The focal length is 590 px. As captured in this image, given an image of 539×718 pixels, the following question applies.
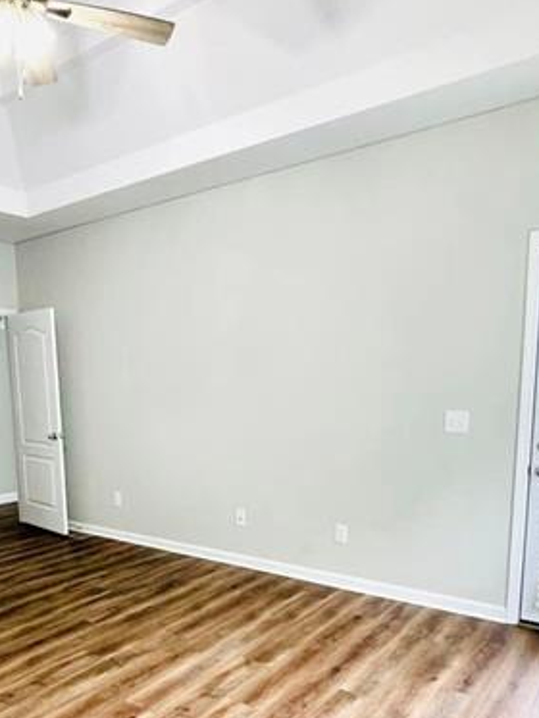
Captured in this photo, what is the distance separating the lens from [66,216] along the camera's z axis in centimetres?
530

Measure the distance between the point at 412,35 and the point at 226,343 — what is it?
2.14 m

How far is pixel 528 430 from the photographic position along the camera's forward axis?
3.51m

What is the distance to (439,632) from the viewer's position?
10.9 feet

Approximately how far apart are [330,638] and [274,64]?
129 inches

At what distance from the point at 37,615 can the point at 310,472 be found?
2.11 meters

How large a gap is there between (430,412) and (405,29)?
6.54ft

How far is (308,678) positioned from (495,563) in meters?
1.43

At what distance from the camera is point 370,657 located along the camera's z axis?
3.00 meters

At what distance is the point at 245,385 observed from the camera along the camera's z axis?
4.55 meters

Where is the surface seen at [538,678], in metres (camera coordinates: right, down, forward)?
(1.32, 1.59, 2.82)

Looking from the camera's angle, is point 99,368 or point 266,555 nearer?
point 266,555

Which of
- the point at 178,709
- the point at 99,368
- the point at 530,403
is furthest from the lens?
the point at 99,368

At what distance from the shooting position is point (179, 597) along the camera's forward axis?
3.81m

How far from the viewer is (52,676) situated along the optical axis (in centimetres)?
267

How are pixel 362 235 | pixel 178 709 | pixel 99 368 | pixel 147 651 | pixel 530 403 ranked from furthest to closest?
pixel 99 368 → pixel 362 235 → pixel 530 403 → pixel 147 651 → pixel 178 709

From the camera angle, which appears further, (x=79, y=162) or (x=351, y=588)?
(x=79, y=162)

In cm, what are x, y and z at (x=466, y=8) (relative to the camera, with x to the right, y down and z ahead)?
(88, -156, 333)

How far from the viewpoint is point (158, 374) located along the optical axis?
16.5 ft

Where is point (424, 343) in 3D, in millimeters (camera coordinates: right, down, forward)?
(925, -37, 3879)

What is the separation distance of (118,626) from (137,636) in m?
0.20

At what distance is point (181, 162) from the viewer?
14.2 feet
